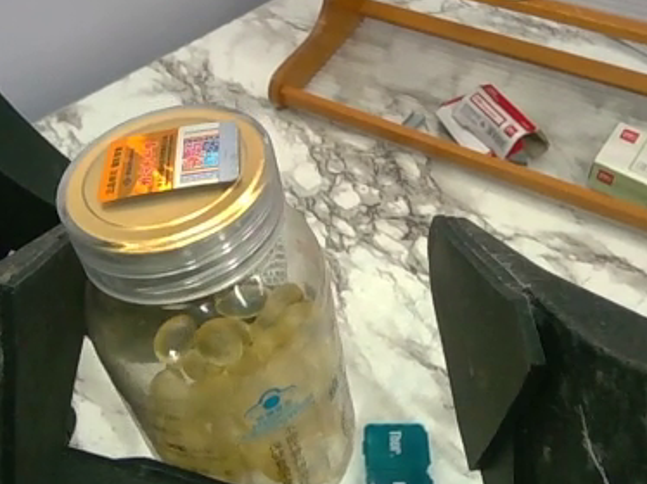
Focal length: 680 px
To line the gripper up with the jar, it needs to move 1 cm left.
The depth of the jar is 12 cm.
